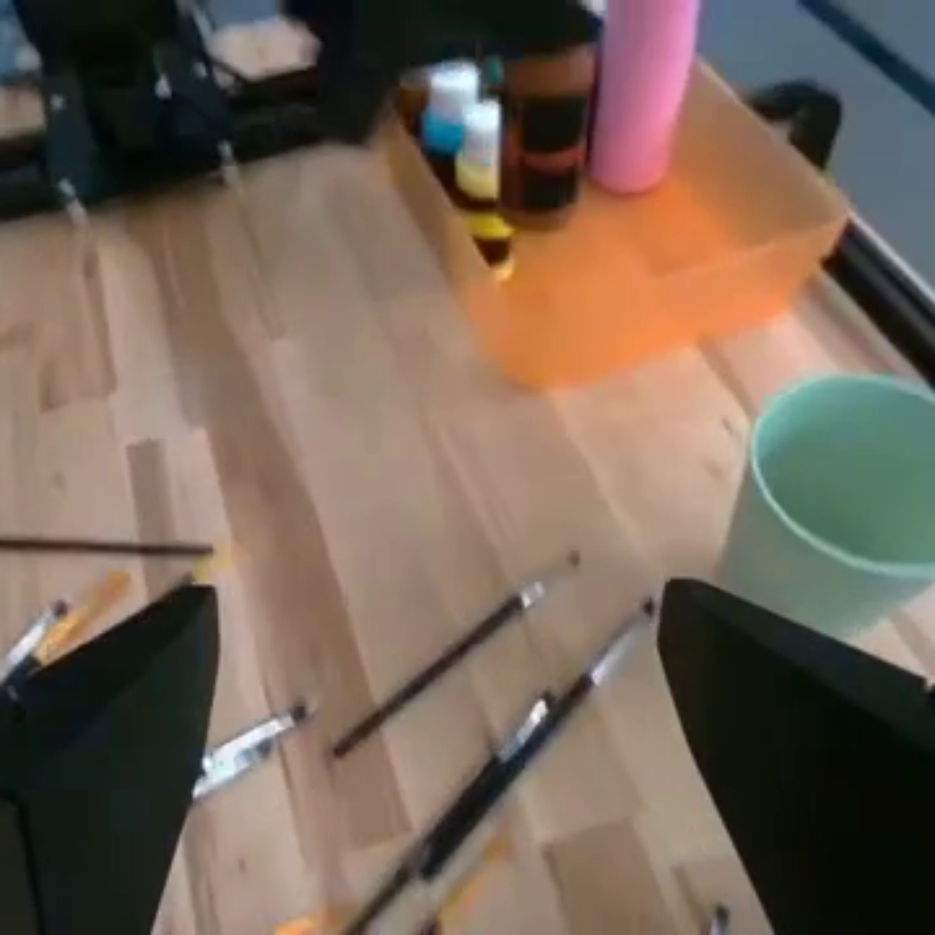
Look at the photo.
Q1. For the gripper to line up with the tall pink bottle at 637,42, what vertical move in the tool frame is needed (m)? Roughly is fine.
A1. up: 0.11

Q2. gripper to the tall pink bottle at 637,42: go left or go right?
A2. right

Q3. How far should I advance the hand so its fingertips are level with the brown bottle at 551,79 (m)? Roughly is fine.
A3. 0.36

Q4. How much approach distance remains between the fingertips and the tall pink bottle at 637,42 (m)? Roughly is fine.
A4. 0.41

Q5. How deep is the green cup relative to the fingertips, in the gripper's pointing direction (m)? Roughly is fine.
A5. 0.21

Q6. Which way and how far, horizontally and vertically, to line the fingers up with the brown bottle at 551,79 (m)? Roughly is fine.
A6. right: 0.08 / up: 0.09

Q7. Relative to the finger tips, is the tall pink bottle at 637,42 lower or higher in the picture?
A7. higher

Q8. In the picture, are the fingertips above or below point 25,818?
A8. above

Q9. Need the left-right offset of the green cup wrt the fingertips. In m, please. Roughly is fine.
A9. right: 0.18

